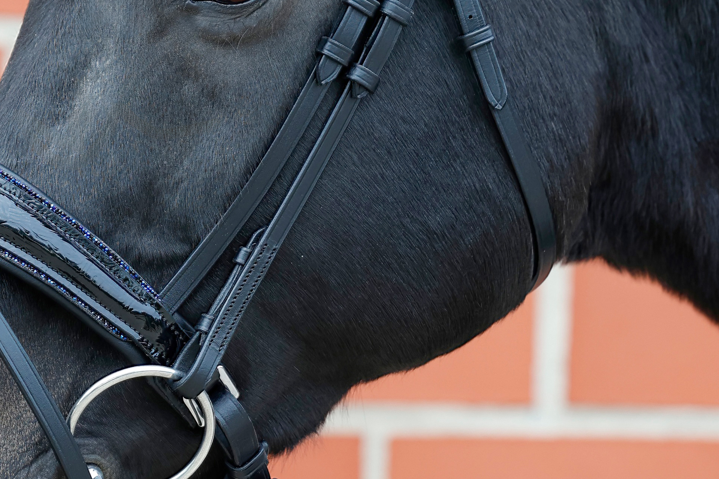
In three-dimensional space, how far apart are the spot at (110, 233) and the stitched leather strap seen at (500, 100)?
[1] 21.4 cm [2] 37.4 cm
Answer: [1]
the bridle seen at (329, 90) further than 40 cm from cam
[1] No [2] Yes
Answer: [2]
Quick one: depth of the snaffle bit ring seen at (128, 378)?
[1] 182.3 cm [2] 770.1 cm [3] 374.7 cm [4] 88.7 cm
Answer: [4]
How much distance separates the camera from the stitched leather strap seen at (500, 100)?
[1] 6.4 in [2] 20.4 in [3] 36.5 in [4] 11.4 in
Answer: [3]
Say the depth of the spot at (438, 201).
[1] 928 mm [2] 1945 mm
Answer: [1]
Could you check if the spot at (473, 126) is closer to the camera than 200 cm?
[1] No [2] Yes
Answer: [2]
